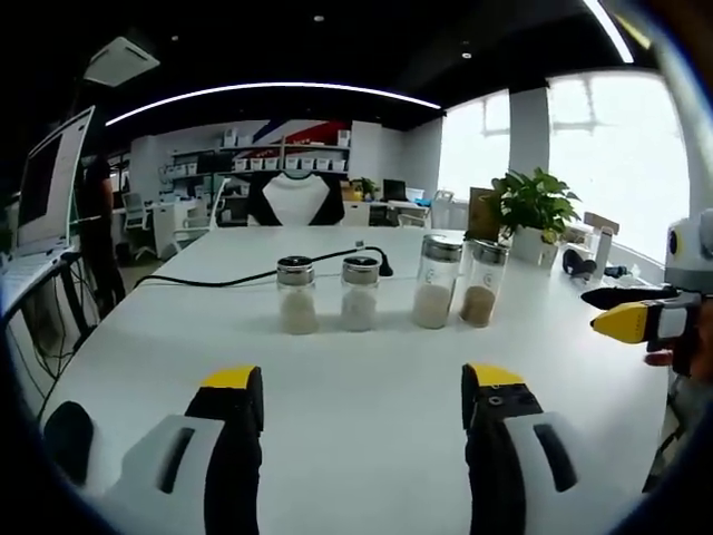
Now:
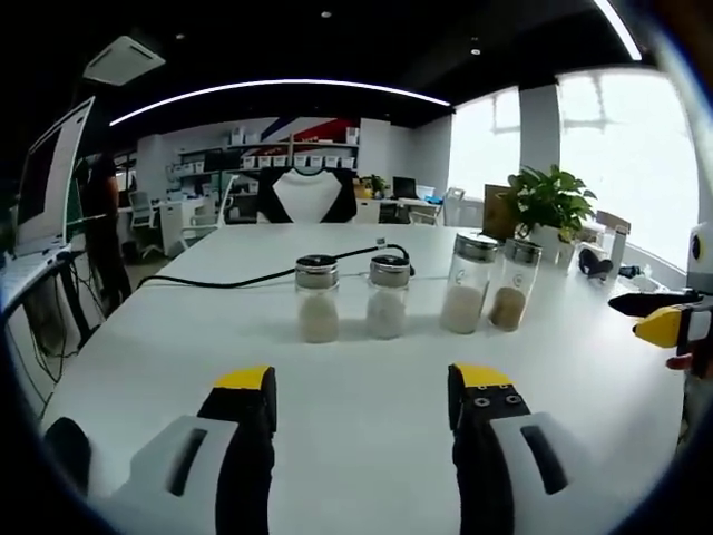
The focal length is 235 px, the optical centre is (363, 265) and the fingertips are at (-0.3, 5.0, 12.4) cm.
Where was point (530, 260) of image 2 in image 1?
[498, 260]
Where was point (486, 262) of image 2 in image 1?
[453, 262]
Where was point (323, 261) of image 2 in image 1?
[300, 262]
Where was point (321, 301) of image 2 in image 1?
[300, 297]
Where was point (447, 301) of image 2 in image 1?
[417, 299]
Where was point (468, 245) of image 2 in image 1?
[434, 247]
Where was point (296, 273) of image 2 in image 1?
[278, 273]
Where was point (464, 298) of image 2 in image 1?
[434, 296]
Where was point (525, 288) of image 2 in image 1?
[494, 287]
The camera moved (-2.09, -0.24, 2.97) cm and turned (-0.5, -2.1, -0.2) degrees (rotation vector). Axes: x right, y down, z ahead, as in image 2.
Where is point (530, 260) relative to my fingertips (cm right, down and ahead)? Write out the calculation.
Match in image 1: (498, 260)
Lens distortion: too large to triangulate
Depth by eye ≈ 24.8 cm
Right of the camera ≈ 21.6 cm
Down from the camera ≈ -0.7 cm
From the fingertips = (right, down, depth) - fingertips = (21.6, -0.7, 24.8) - (-0.3, 5.0, 12.4) = (21.9, -5.7, 12.4) cm
Would the fingertips close on that exact spot? no
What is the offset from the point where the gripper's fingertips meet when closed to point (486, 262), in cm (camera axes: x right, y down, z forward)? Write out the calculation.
Match in image 1: (453, 262)
Lens distortion: too large to triangulate
Depth by eye ≈ 24.7 cm
Right of the camera ≈ 14.3 cm
Down from the camera ≈ -0.4 cm
From the fingertips = (right, down, depth) - fingertips = (14.3, -0.4, 24.7) - (-0.3, 5.0, 12.4) = (14.6, -5.4, 12.3) cm
Would the fingertips close on that exact spot? no
